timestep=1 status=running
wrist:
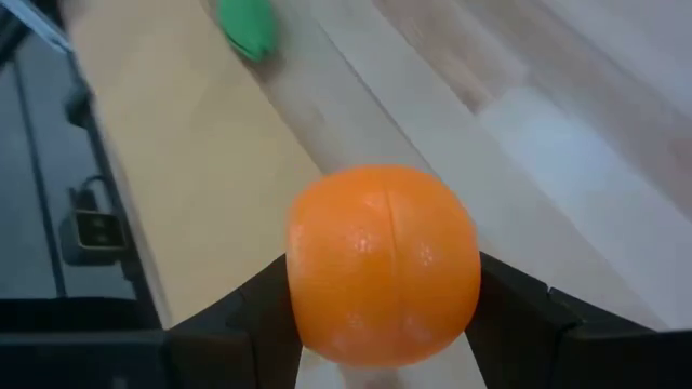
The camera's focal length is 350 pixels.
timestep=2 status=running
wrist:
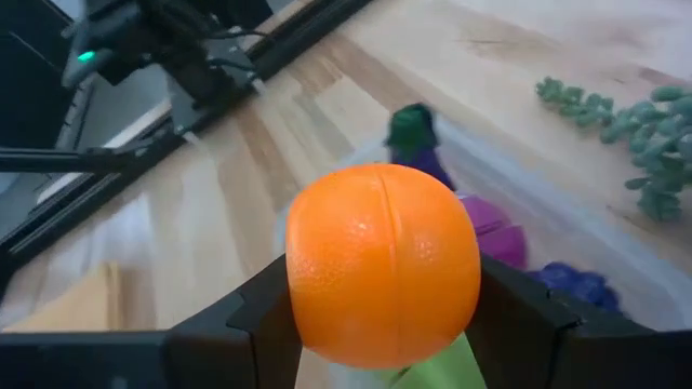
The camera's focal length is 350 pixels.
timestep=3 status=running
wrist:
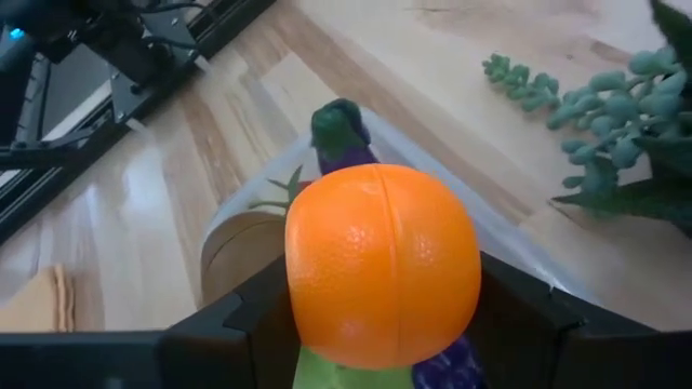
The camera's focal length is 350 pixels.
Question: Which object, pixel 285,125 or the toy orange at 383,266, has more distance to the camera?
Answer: pixel 285,125

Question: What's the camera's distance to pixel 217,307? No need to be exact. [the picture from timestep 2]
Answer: 67 mm

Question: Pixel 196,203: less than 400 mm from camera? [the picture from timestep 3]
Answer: yes

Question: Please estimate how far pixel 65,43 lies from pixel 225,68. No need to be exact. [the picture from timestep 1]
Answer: 321 mm

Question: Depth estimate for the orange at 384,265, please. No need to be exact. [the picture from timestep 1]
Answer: 72 mm

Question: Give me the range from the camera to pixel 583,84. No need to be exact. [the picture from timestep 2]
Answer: 238 mm

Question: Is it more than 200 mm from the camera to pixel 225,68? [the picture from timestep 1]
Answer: yes

